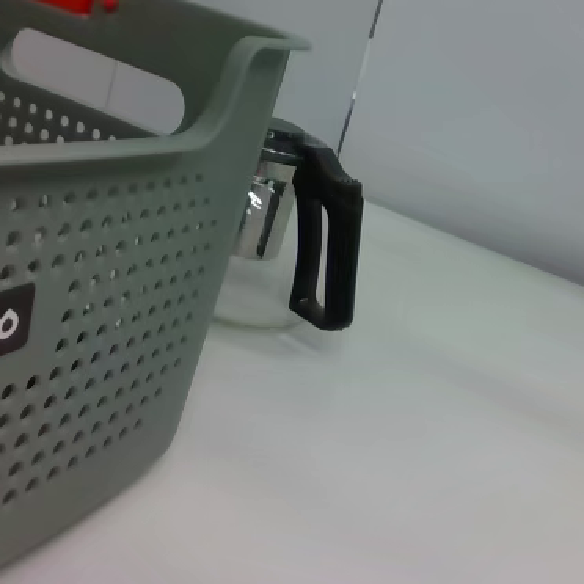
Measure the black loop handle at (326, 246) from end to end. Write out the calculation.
True span ≈ 10.8 cm
Edges: (323, 328), (330, 150)
Span in the image = sqrt((330 - 323)^2 + (328 - 150)^2) = 178 px
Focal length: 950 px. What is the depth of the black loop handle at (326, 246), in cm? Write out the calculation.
Depth = focal length * true span / span in the image = 950 * 10.8 / 178 = 57.6 cm
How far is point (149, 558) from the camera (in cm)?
36.3
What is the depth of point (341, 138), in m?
1.02
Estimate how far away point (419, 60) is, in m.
0.97
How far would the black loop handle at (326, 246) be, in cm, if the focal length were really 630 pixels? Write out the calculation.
Depth = focal length * true span / span in the image = 630 * 10.8 / 178 = 38.2 cm
